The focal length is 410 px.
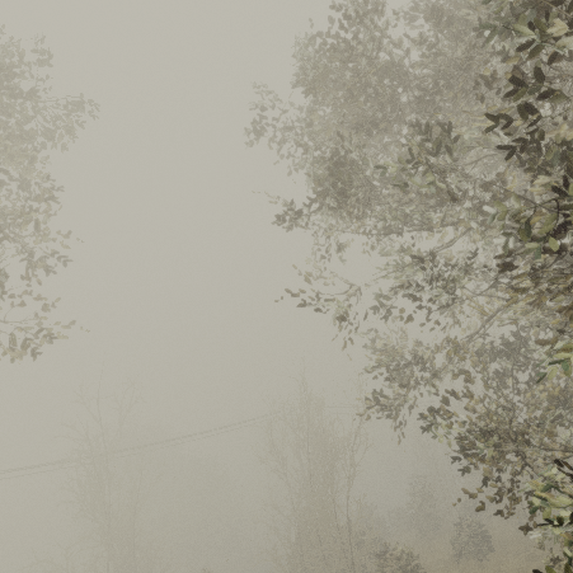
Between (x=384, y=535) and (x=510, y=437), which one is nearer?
(x=510, y=437)

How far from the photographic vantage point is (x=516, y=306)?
6441mm

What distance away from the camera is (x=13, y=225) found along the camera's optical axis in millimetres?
7208

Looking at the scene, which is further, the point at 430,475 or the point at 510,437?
the point at 430,475

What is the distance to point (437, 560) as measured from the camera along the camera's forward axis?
22.9 metres

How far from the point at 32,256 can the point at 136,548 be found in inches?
1024

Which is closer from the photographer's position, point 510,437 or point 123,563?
point 510,437

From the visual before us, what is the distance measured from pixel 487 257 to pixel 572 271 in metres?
10.1

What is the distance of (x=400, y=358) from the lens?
38.9 feet

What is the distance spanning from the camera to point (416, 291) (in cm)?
637

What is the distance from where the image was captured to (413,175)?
4.73 m

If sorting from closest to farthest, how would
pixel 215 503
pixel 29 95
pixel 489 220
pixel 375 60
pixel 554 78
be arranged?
pixel 489 220 → pixel 554 78 → pixel 375 60 → pixel 29 95 → pixel 215 503

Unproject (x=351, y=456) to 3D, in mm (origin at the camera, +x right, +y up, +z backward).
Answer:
(2999, -7696, -18256)

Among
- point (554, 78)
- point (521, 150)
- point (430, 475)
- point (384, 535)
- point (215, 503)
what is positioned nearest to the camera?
point (521, 150)

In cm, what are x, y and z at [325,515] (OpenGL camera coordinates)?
(190, -1061, -1878)

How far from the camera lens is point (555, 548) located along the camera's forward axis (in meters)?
18.1
